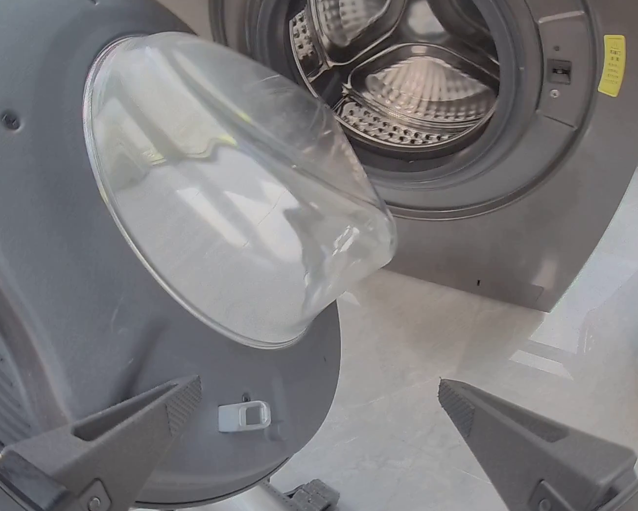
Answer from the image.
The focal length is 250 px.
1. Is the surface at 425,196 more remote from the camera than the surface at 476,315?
no
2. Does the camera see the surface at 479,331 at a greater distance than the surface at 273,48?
yes
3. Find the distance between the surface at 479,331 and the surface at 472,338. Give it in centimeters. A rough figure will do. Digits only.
2
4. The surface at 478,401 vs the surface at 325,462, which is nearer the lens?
surface at 478,401
